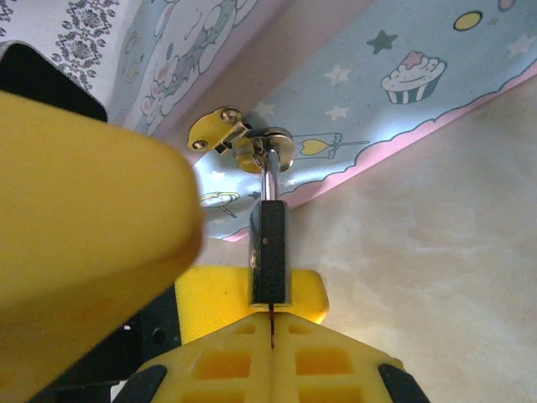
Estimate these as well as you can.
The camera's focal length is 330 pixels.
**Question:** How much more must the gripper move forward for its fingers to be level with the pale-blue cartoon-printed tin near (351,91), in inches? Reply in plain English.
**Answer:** Only counting the approach direction, the pale-blue cartoon-printed tin near (351,91) is forward of the fingertip plane by 1.1 inches.

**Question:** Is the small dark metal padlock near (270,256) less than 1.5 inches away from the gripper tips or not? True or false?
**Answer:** True.

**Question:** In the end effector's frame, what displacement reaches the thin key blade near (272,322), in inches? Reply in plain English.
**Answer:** Relative to the jaws and in their own frame, the thin key blade near (272,322) is 0.0 inches to the right, 0.4 inches up and 0.3 inches back.

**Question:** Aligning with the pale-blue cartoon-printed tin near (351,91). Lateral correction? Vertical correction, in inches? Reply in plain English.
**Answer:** Pointing the fingers straight at the pale-blue cartoon-printed tin near (351,91) calls for a shift of 0.9 inches to the right and 2.4 inches up.

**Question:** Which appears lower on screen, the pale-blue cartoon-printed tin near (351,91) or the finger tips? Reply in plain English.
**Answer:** In the picture, the finger tips appear lower than the pale-blue cartoon-printed tin near (351,91).

